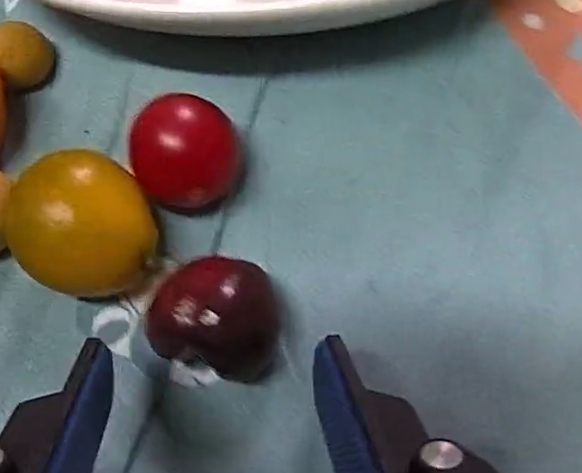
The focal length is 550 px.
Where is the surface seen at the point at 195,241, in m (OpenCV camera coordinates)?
(-0.027, 0.002, 0.153)

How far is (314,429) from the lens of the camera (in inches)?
5.23

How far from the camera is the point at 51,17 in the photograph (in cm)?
18.8

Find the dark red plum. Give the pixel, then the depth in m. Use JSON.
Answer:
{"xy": [215, 318], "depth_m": 0.126}

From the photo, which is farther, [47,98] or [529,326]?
[47,98]

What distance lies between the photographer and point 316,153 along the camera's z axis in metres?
0.159

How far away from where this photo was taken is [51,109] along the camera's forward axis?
0.572ft

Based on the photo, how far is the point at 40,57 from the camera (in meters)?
0.171

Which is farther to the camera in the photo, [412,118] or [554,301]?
[412,118]

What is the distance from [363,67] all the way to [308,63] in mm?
17

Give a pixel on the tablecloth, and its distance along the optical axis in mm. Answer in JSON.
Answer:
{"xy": [491, 255], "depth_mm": 146}

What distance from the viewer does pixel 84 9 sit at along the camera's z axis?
0.475ft

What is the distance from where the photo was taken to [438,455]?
79mm

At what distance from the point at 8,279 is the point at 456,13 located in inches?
6.75

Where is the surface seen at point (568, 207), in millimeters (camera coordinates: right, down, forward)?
(83, -8, 149)

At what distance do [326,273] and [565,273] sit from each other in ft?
0.225

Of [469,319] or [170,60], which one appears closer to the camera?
[469,319]

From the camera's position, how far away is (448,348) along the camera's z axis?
5.43 inches

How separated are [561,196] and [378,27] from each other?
8.0 centimetres
